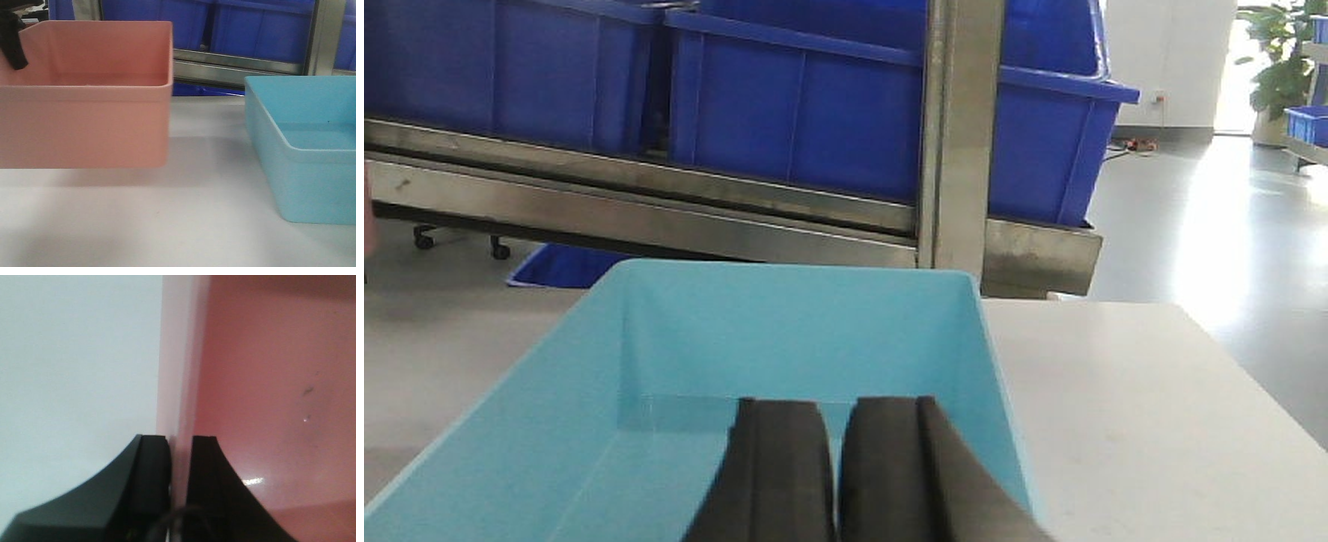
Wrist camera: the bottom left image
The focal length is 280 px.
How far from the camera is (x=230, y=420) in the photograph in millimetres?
182

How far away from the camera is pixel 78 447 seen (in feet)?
0.835

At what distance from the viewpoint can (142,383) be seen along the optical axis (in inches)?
9.96

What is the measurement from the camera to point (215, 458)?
97mm

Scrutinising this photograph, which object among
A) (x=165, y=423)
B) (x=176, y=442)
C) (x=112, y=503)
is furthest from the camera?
(x=165, y=423)

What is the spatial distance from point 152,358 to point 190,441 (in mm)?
150

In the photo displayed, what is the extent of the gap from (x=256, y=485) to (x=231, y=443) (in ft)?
0.147

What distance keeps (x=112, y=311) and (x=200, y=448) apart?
0.561ft

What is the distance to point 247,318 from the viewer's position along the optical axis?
0.505 feet

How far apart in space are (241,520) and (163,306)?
7.56 inches

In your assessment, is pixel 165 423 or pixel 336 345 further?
pixel 165 423

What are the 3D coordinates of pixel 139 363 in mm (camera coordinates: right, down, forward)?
(-34, -41, 251)

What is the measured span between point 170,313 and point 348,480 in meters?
0.194

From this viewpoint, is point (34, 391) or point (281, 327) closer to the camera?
point (281, 327)

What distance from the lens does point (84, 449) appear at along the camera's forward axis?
256 mm

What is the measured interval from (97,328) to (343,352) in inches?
7.07

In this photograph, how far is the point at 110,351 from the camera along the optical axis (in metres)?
0.238

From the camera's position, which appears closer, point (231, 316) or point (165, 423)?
point (231, 316)

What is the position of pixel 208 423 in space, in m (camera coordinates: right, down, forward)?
(0.020, 0.010, 0.190)

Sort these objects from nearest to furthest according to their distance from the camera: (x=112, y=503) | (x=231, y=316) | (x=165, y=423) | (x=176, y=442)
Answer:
(x=112, y=503), (x=176, y=442), (x=231, y=316), (x=165, y=423)

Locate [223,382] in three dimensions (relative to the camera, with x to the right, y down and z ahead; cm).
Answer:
(2.8, -1.5, 16.9)

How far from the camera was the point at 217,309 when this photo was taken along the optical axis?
159 millimetres

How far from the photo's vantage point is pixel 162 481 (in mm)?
90
